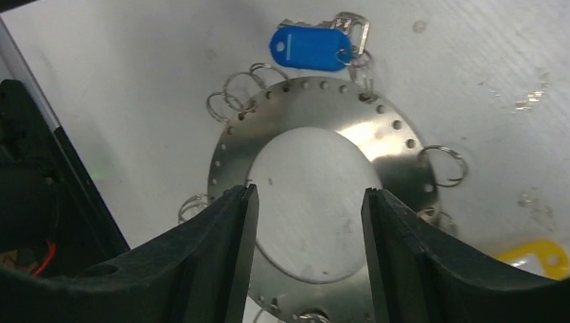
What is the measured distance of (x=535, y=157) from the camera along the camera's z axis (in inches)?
6.87

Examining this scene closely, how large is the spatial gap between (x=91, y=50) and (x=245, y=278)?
0.794 ft

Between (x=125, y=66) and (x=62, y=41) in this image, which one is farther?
(x=62, y=41)

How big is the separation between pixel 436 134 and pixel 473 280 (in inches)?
5.67

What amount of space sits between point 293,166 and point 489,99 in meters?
0.107

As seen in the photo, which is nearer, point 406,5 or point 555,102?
point 555,102

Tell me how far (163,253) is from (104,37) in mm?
258

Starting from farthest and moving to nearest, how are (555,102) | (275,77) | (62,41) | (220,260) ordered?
(62,41)
(275,77)
(555,102)
(220,260)

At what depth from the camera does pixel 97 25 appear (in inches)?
11.81

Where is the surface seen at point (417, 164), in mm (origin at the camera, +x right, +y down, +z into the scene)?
(66, 1, 200)

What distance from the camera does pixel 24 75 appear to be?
0.342 meters

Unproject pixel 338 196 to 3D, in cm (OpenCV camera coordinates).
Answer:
(2.9, 1.9, 22.1)

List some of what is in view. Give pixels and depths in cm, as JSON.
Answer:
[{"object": "yellow-tagged key", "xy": [539, 259], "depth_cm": 17.6}]

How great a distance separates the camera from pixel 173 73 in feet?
0.885

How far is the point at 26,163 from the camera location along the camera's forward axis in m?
0.319

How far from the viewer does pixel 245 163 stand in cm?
24.8

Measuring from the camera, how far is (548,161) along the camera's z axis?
17.2cm

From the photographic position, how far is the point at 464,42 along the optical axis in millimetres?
184
